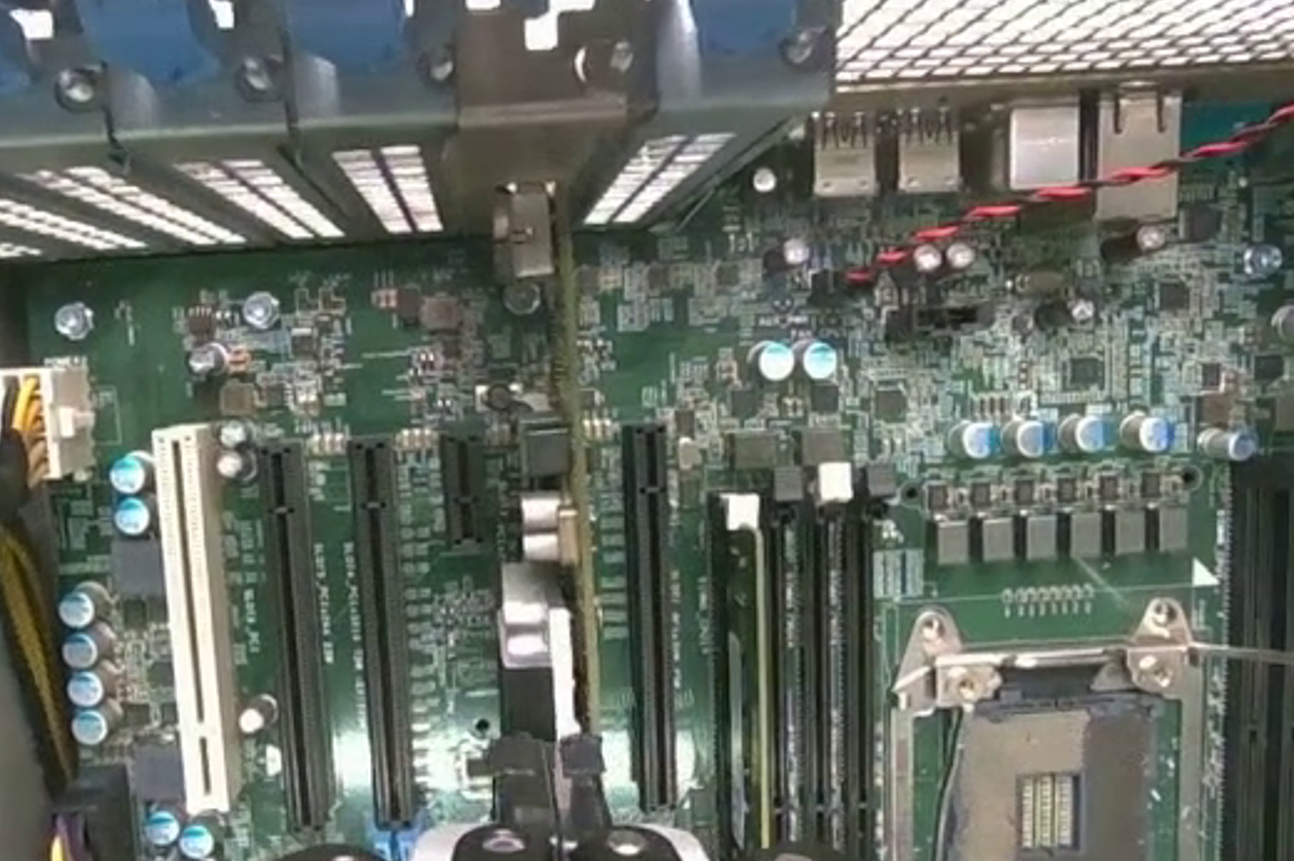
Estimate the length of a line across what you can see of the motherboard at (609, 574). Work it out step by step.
Real size ≈ 27.6 cm
Edge pixels: (60, 574), (1233, 574)
Size in pixels = 1233 - 60 = 1173 px
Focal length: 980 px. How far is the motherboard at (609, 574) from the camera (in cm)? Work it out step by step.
Depth = focal length * real size / size in pixels = 980 * 27.6 / 1173 = 23.1 cm
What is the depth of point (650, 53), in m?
0.11
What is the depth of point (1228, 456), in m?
0.22
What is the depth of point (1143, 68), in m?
0.18
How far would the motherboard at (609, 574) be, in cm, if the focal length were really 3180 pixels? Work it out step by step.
Depth = focal length * real size / size in pixels = 3180 * 27.6 / 1173 = 74.8 cm
